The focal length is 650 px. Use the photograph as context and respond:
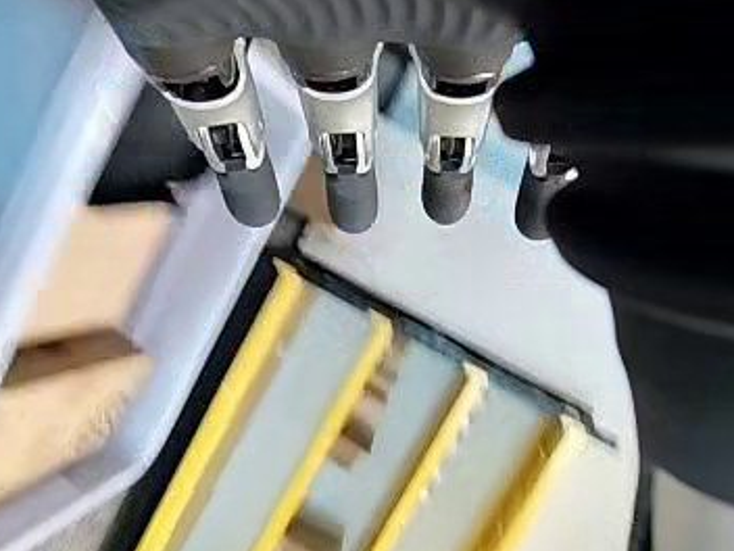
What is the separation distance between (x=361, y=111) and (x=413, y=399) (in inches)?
71.09

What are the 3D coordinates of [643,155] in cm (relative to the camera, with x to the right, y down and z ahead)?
(2.9, -1.2, 7.0)

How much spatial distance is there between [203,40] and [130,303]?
64.4 cm

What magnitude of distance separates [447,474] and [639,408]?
1.921 meters

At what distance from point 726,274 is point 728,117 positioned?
1.6 centimetres

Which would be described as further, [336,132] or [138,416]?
[138,416]

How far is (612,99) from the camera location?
0.070 meters

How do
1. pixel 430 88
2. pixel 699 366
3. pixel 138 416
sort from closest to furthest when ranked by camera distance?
pixel 699 366 → pixel 430 88 → pixel 138 416

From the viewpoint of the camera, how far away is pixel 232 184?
0.586 feet

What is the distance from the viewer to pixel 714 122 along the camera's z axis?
0.064m

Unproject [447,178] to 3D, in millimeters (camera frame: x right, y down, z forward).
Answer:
(25, -29, 205)

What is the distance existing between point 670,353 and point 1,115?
1.391ft

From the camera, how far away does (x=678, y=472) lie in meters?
0.091

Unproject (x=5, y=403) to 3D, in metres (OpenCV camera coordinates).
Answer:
(-0.282, 0.101, 0.511)

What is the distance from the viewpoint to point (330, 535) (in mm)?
1898

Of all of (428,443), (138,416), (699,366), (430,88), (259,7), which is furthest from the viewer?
(428,443)

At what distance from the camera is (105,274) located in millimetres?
631

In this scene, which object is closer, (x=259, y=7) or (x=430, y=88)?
(x=259, y=7)

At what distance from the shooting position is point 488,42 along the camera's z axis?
0.119 meters

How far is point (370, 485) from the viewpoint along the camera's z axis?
6.281 feet

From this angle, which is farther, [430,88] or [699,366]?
[430,88]

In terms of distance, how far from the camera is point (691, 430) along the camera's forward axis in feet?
0.278

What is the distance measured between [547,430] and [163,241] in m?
1.456
